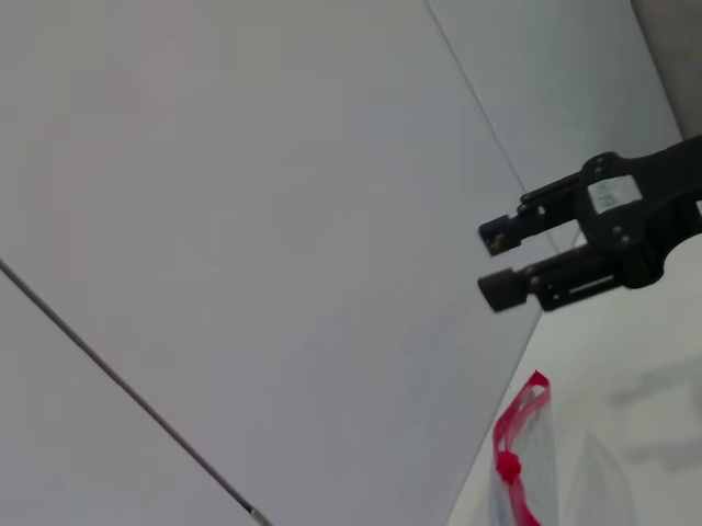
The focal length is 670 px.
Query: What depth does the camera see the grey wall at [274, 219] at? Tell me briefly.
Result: Maybe 42.8 cm.
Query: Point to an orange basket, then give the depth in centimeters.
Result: I don't see the orange basket anywhere in the frame.
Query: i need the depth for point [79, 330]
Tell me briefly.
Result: Approximately 33.3 cm.
